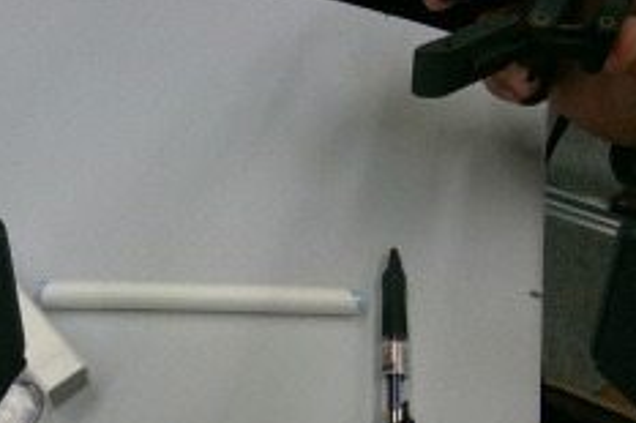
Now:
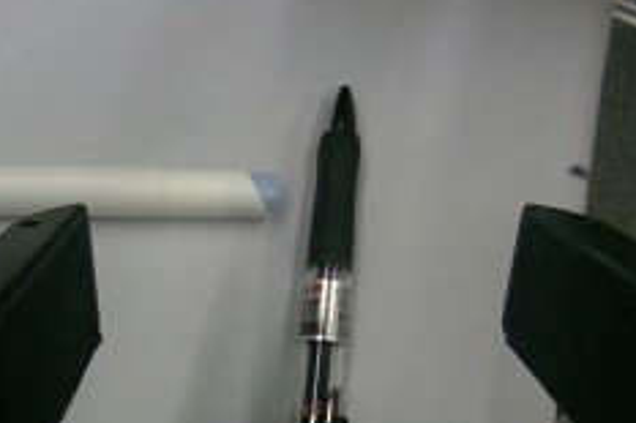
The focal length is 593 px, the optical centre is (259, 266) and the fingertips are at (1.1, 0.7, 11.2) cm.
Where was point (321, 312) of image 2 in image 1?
[393, 359]
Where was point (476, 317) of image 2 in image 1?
[483, 370]
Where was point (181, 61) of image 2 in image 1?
[302, 235]
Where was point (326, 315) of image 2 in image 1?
[396, 360]
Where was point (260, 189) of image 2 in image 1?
[355, 298]
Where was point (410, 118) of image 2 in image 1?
[432, 264]
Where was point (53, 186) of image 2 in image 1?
[246, 295]
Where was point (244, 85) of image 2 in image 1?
[337, 248]
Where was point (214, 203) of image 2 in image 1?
[331, 305]
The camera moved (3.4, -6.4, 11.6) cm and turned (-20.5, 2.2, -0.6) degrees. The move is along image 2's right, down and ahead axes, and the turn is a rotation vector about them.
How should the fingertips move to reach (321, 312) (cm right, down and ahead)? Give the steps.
Match in image 1: (393, 359)
Lens distortion: small
Corrected for the turn = (393, 359) rotated by (20.5, -2.2, 0.6) degrees = (370, 146)
Parallax in y = 146 − 312 = -166 px
Pixels from centre = 146 − 266 = -120 px
Depth = (focal length × move down − pixels from centre × move ahead) ÷ parallax = (593 × (-6.4) − (-120) × 11.6) ÷ (-166) = (-3795.2 − (-1392)) ÷ (-166) = -2403.2 ÷ (-166) = 14.5 cm
Right of the camera = (x − centre x) × depth ÷ focal length = (321 − 259) × 14.5 ÷ 593 = 1.5 cm
Down from the camera = (y − centre y) × depth ÷ focal length = (312 − 266) × 14.5 ÷ 593 = 1.1 cm
Offset = (right, down, depth) − fingertips = (1.5, 1.1, 14.5) − (1.1, 0.7, 11.2) = (0.4, 0.4, 3.3) cm
Would the fingertips close on that exact spot? no
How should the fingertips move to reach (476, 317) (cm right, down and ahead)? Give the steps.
Match in image 1: (483, 370)
Lens distortion: small
Corrected for the turn = (483, 370) rotated by (20.5, -2.2, 0.6) degrees = (457, 158)
Parallax in y = 158 − 317 = -159 px
Pixels from centre = 158 − 266 = -108 px
Depth = (focal length × move down − pixels from centre × move ahead) ÷ parallax = (593 × (-6.4) − (-108) × 11.6) ÷ (-159) = (-3795.2 − (-1252.8)) ÷ (-159) = -2542.4 ÷ (-159) = 16.0 cm
Right of the camera = (x − centre x) × depth ÷ focal length = (476 − 259) × 16.0 ÷ 593 = 5.9 cm
Down from the camera = (y − centre y) × depth ÷ focal length = (317 − 266) × 16.0 ÷ 593 = 1.4 cm
Offset = (right, down, depth) − fingertips = (5.9, 1.4, 16.0) − (1.1, 0.7, 11.2) = (4.8, 0.7, 4.8) cm
Would the fingertips close on that exact spot? no
